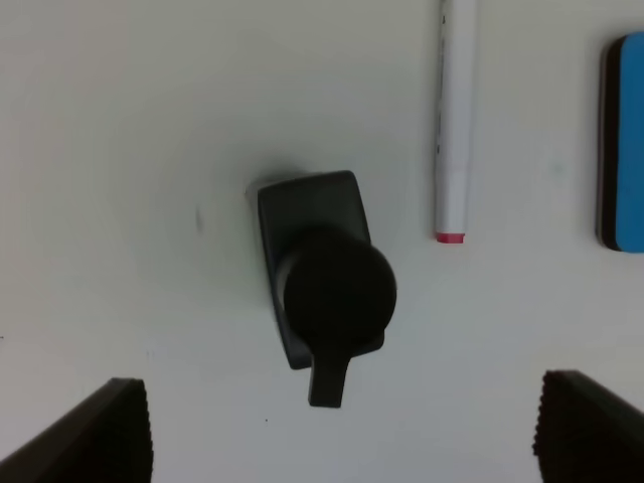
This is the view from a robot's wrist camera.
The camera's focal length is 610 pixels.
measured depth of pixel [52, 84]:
29.8 centimeters
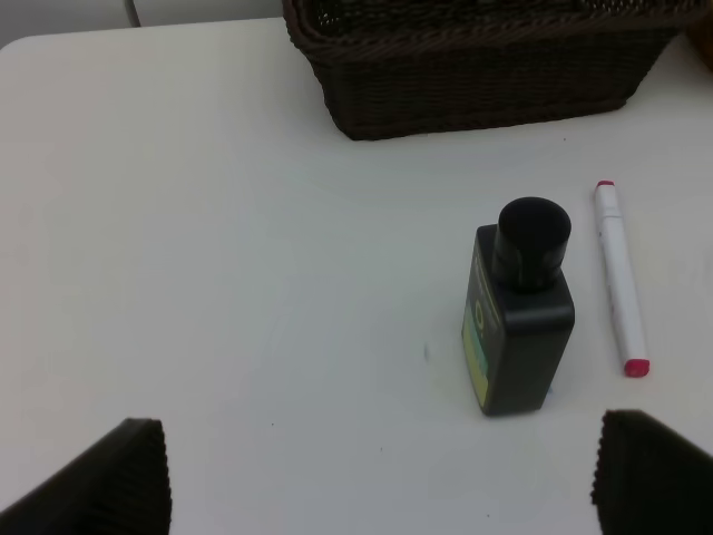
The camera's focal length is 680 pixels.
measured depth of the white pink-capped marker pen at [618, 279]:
44.9 centimeters
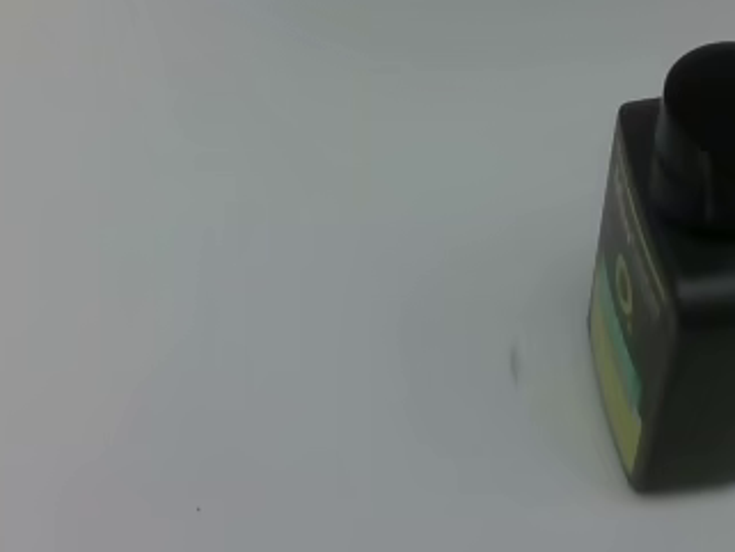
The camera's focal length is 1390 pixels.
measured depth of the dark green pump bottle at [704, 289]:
32.7 centimeters
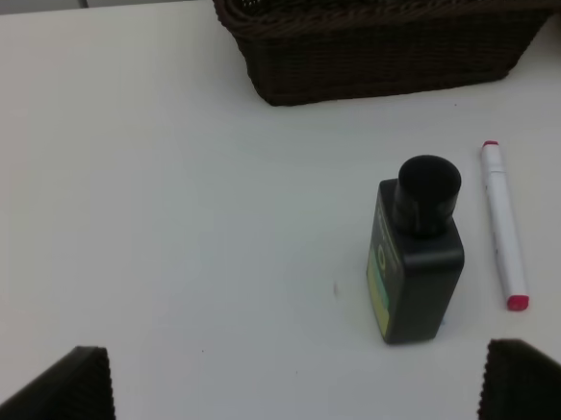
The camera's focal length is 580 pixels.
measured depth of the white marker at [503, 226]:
45.0 centimeters
